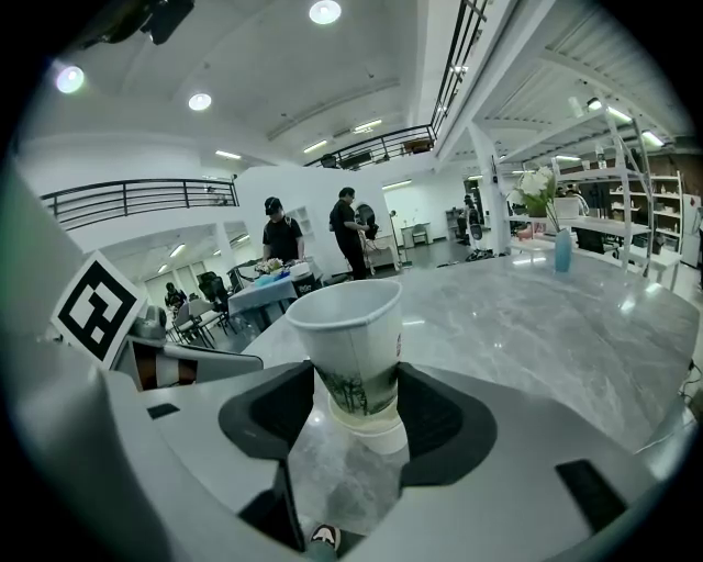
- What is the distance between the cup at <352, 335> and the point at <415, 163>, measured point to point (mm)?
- 5572 millimeters.
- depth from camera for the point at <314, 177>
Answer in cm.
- 331.6 centimeters.
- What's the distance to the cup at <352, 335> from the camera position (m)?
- 0.067 meters.
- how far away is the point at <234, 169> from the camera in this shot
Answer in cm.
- 451.9 centimeters.
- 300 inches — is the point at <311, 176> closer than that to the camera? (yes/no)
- Yes.
